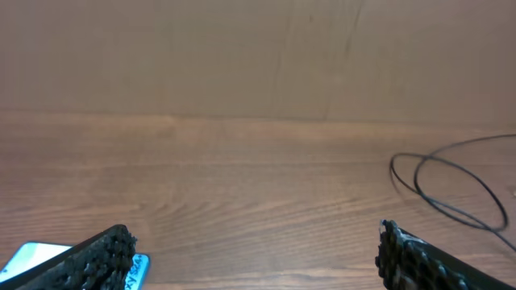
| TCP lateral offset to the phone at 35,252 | 0.272 meters left. |
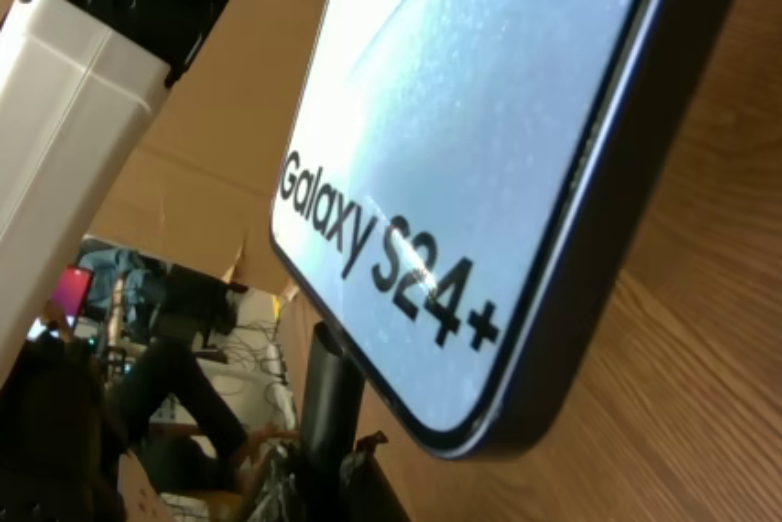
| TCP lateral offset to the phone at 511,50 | 0.017 meters right. |
